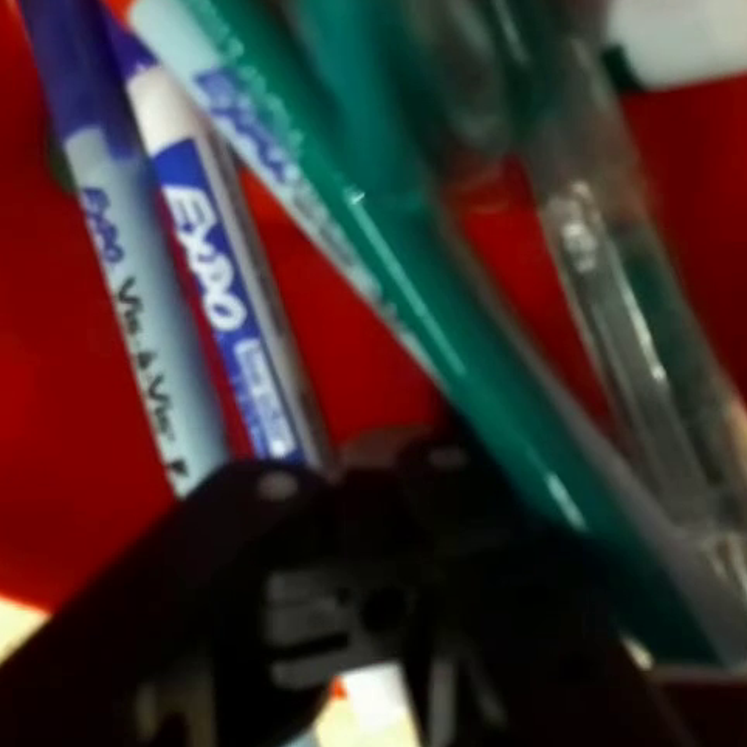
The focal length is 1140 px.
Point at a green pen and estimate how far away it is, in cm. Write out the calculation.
Pixel: (354, 144)
Edge pixels: (341, 228), (427, 170)
Apparent size = √((427 − 341)² + (228 − 170)²) = 104 px
True size ≈ 1.0 cm
Distance from the camera = focal length × true size / apparent size = 1140 × 1.0 / 104 = 11.0 cm
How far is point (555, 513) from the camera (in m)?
0.12
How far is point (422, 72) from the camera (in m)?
0.11
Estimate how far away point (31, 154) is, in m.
0.18
